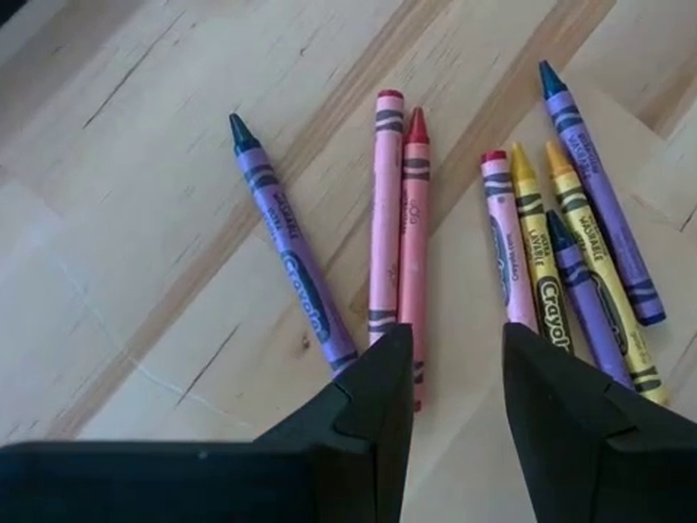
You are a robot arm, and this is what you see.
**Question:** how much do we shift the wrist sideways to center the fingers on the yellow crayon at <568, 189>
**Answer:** Approximately 37 mm to the right.

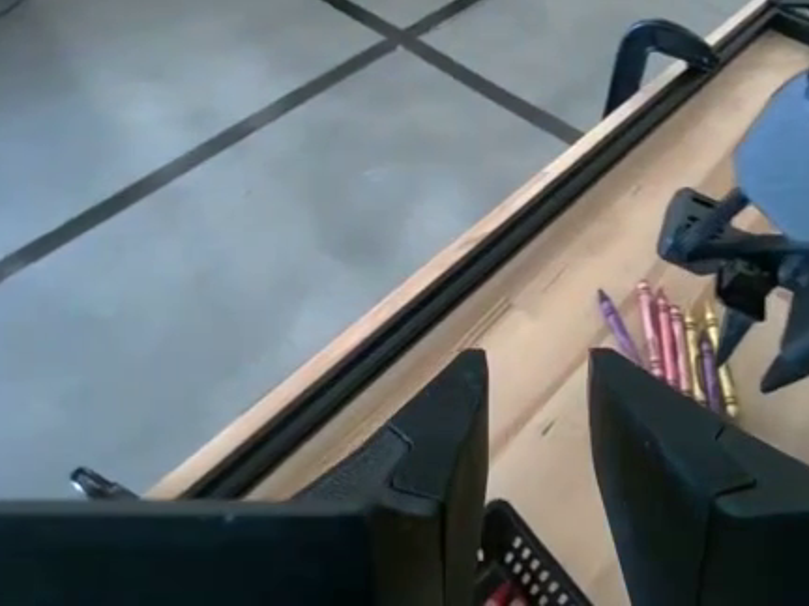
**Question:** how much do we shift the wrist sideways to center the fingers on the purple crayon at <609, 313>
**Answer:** Approximately 78 mm to the right.

